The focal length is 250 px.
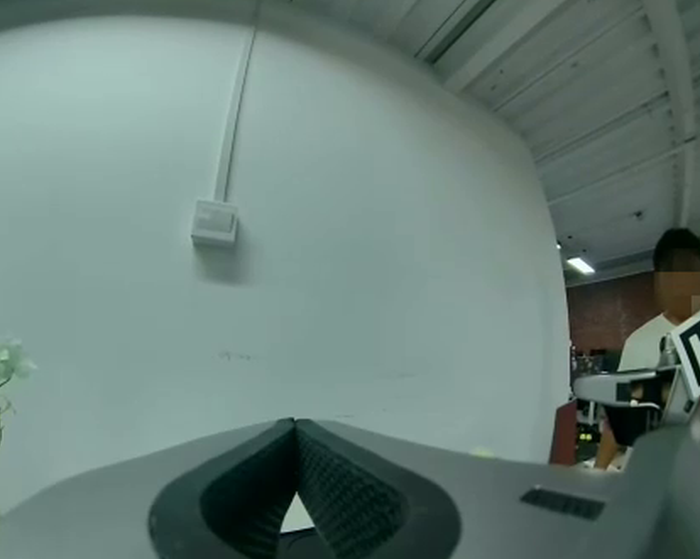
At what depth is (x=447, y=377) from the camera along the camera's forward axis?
76.2 centimetres

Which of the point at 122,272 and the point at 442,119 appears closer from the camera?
the point at 122,272

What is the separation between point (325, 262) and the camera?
2.042 feet

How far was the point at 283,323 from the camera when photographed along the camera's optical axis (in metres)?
0.536

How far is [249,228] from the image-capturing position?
1.774 ft

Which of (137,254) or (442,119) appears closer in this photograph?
(137,254)

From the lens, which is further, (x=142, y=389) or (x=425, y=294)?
(x=425, y=294)

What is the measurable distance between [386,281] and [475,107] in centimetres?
149.6

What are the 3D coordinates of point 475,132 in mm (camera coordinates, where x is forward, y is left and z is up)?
(1294, -714, 798)

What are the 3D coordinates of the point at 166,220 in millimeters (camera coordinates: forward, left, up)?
(447, 382, 134)

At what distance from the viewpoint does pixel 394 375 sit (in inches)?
25.98

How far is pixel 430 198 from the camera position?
898 millimetres

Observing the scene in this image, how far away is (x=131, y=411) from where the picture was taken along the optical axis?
1.093 feet

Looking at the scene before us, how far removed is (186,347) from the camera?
421 millimetres

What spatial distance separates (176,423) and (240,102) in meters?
0.829

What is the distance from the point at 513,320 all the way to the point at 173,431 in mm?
1241

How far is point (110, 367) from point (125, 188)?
390 mm

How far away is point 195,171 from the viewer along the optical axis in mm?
501

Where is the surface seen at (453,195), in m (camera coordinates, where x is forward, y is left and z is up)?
(0.986, -0.413, 0.329)

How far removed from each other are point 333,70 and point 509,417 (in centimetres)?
153.0

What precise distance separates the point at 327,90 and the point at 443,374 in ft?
3.293

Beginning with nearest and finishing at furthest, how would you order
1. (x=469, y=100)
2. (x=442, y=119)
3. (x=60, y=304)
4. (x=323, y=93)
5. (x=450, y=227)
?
(x=60, y=304) < (x=323, y=93) < (x=450, y=227) < (x=442, y=119) < (x=469, y=100)

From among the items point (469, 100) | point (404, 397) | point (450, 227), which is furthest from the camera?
point (469, 100)
